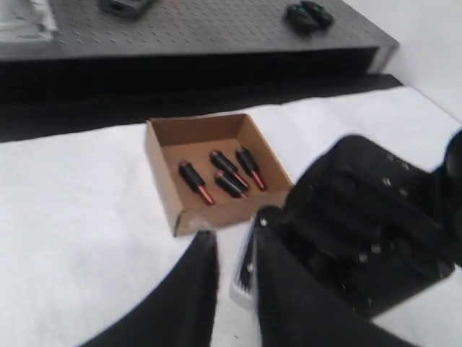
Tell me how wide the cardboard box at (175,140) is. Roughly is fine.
7 in or so.
